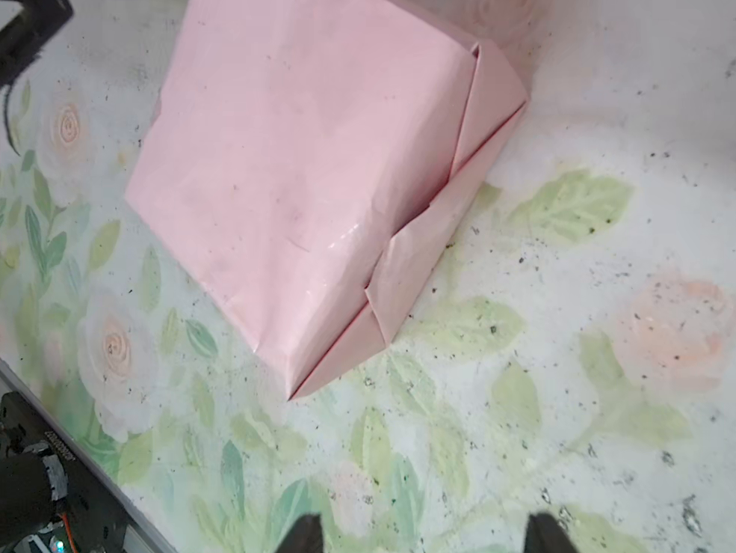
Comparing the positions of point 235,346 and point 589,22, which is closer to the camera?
point 589,22

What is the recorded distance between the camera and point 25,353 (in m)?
0.51

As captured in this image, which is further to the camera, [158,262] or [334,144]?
[158,262]

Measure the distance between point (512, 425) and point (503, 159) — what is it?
11.5 cm

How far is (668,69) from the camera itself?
182 mm

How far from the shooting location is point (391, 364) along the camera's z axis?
0.27m

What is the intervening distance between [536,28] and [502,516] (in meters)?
0.21

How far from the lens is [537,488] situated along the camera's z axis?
225 mm

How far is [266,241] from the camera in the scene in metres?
0.20

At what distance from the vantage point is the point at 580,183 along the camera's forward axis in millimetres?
204

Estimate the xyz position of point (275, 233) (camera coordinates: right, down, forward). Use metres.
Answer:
(-0.034, -0.015, 0.197)

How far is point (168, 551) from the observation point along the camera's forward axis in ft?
1.30

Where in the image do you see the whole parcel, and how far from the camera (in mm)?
(300,152), 187 mm

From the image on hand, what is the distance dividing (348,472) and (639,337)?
0.17 m

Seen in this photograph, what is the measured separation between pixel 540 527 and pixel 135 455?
1.298ft

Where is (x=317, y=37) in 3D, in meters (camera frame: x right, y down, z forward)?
(-0.017, -0.080, 0.181)

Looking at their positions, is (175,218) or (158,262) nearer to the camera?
(175,218)

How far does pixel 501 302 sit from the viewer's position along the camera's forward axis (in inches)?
9.02
